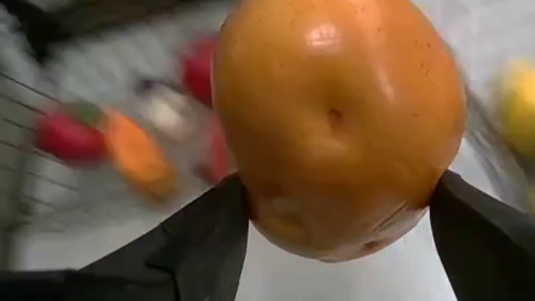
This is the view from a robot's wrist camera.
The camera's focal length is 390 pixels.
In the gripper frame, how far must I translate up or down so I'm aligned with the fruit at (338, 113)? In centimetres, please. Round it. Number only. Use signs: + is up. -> 3
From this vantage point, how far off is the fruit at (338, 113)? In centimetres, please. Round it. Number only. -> 8
